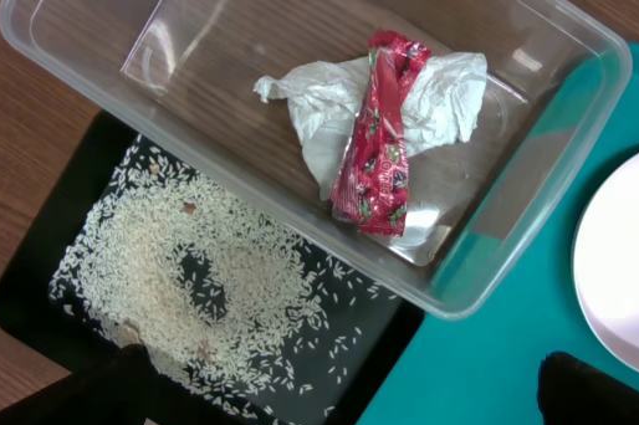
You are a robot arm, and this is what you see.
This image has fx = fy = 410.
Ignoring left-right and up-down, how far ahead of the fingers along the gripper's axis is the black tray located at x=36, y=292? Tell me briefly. Something like 0.186 metres.
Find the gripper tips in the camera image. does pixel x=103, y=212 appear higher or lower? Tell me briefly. Pixel x=103, y=212 is higher in the camera image.
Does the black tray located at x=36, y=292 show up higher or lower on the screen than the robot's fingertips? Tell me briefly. In the image, the black tray located at x=36, y=292 appears higher than the robot's fingertips.
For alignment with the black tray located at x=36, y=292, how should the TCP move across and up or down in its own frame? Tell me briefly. Go 0.244 metres left and 0.113 metres down.
